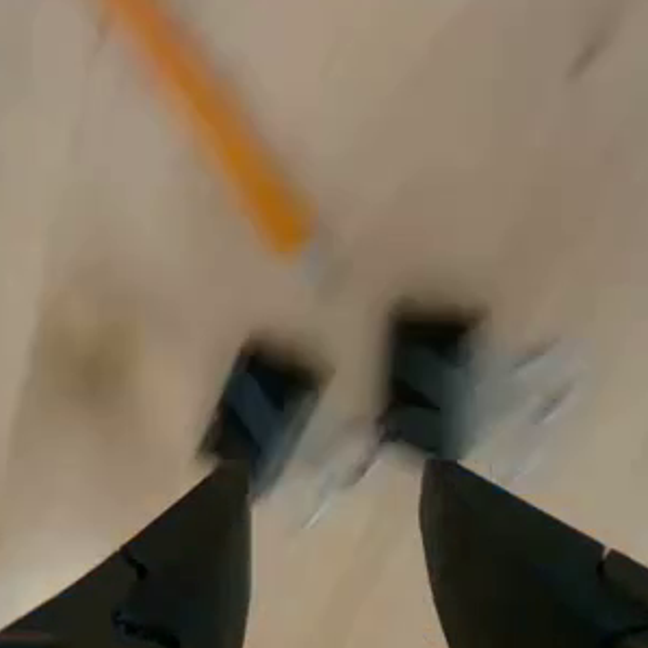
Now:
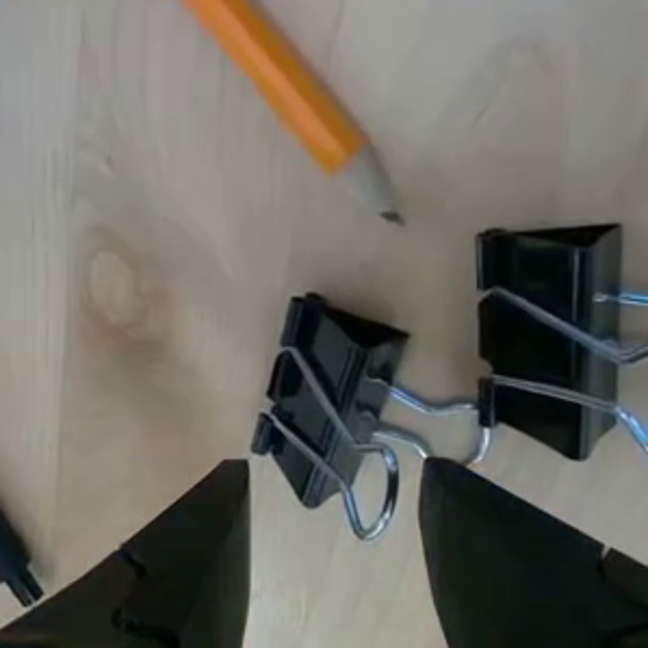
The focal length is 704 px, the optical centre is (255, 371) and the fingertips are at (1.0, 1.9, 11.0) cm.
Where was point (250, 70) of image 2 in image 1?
[227, 170]
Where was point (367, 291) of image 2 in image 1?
[299, 337]
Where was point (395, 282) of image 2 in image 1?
[322, 332]
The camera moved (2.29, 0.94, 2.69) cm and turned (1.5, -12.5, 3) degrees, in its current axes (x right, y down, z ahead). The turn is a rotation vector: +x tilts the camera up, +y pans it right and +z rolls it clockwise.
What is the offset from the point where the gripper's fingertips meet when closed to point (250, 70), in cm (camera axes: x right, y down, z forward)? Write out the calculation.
Match in image 1: (227, 170)
Lens distortion: small
Without the rotation = (227, 170) rotated by (-1.5, 12.5, -3) degrees = (371, 185)
Shift in x = 371 − 250 = 121 px
Pixels from centre = 371 − 255 = 116 px
Depth = (focal length × move right − pixels from centre × move ahead) ÷ shift = (704 × 2.29 − 116 × 2.69) ÷ 121 = (1612.16 − 312.04) ÷ 121 = 1300.12 ÷ 121 = 10.7 cm
Right of the camera = (x − centre x) × depth ÷ focal length = (250 − 255) × 10.7 ÷ 704 = -0.1 cm
Down from the camera = (y − centre y) × depth ÷ focal length = (70 − 371) × 10.7 ÷ 704 = -4.6 cm
Offset = (right, down, depth) − fingertips = (-0.1, -4.6, 10.7) − (1.0, 1.9, 11.0) = (-1.1, -6.5, -0.3) cm
Would the fingertips close on that exact spot? no
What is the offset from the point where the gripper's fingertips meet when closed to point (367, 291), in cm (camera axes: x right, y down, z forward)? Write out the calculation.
Match in image 1: (299, 337)
Lens distortion: small
Without the rotation = (299, 337) rotated by (-1.5, 12.5, -3) degrees = (456, 348)
Shift in x = 456 − 367 = 89 px
Pixels from centre = 456 − 255 = 201 px
Depth = (focal length × move right − pixels from centre × move ahead) ÷ shift = (704 × 2.29 − 201 × 2.69) ÷ 89 = (1612.16 − 540.69) ÷ 89 = 1071.47 ÷ 89 = 12.0 cm
Right of the camera = (x − centre x) × depth ÷ focal length = (367 − 255) × 12.0 ÷ 704 = 1.9 cm
Down from the camera = (y − centre y) × depth ÷ focal length = (291 − 371) × 12.0 ÷ 704 = -1.4 cm
Offset = (right, down, depth) − fingertips = (1.9, -1.4, 12.0) − (1.0, 1.9, 11.0) = (0.9, -3.3, 1.0) cm
Would the fingertips close on that exact spot? no
